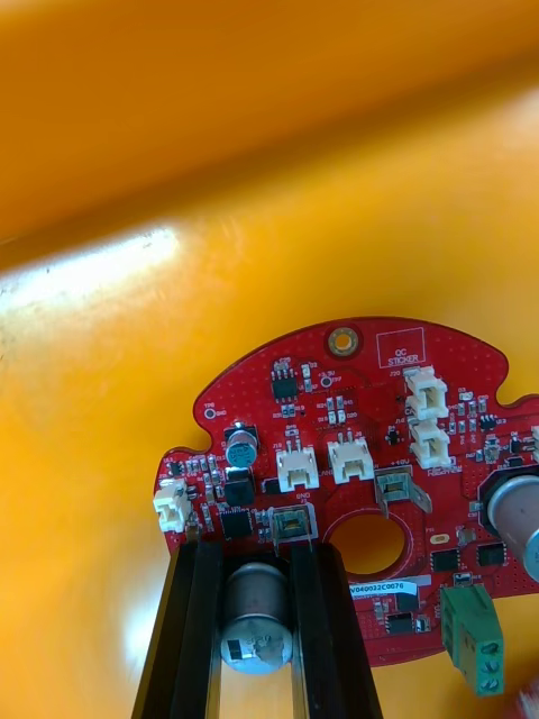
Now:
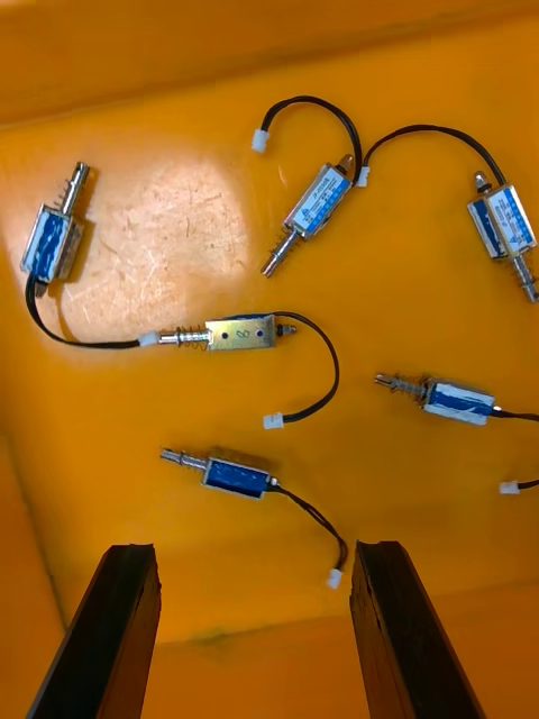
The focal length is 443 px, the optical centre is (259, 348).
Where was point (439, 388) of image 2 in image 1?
out of view
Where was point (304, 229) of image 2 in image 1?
out of view
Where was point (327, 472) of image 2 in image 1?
out of view
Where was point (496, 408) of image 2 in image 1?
out of view
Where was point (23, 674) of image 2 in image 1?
out of view
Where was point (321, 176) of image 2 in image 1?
out of view
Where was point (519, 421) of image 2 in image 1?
out of view
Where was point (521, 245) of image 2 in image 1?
out of view
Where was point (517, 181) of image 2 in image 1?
out of view
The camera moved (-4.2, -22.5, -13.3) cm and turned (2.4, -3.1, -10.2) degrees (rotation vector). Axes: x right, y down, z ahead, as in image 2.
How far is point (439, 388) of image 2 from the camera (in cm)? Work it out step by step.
In image 1: out of view, so can't triangulate
Depth: about 19.6 cm
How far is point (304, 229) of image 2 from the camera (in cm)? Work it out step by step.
In image 1: out of view, so can't triangulate
Depth: about 18.6 cm
